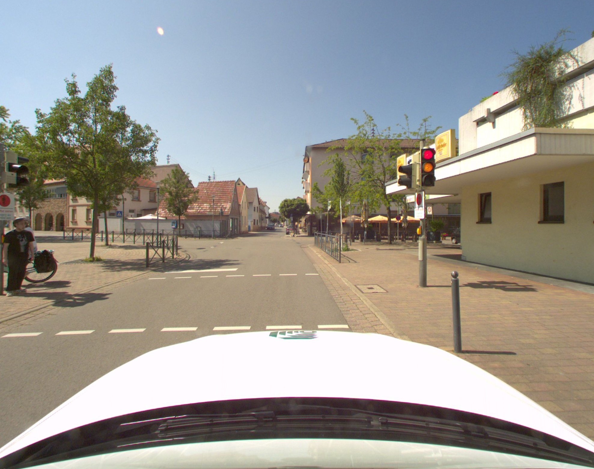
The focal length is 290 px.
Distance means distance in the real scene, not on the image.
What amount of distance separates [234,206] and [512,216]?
3475 cm

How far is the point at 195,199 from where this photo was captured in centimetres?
3463

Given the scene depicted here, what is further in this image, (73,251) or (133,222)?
(133,222)

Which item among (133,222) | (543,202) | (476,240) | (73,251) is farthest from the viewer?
(133,222)

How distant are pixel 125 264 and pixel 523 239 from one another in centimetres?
1348

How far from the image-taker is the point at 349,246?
18.1m

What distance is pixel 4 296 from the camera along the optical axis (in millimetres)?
6076

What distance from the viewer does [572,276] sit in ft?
23.3

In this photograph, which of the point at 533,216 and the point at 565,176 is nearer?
the point at 565,176

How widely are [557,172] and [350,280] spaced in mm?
5734

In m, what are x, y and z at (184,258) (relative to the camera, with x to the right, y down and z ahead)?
(-5.49, 1.13, 13.97)

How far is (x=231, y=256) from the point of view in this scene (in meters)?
14.2

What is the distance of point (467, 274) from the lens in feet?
25.8

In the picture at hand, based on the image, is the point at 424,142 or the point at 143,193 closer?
the point at 424,142

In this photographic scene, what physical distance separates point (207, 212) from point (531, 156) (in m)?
36.3

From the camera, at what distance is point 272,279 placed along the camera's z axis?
7.73 meters

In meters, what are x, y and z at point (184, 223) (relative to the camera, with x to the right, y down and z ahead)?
(-13.52, -1.32, 34.36)

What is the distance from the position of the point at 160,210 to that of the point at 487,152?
42324mm

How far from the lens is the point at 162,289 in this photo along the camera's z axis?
6.74 m

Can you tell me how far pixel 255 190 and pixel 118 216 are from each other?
29.0 metres

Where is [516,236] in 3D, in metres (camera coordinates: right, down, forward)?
(6.29, 0.04, 8.61)

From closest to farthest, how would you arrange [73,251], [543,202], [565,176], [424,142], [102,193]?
[424,142] < [565,176] < [543,202] < [102,193] < [73,251]

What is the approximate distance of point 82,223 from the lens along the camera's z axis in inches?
1592
